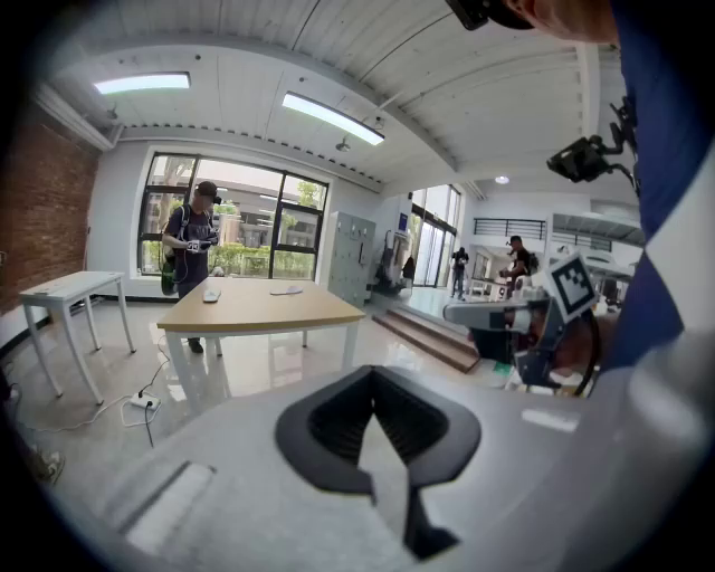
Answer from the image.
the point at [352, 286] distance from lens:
3.32 meters
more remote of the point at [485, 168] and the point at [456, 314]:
the point at [485, 168]
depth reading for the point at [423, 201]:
4.95 meters
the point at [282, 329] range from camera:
0.69 meters
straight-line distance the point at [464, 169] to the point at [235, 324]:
3.16 meters
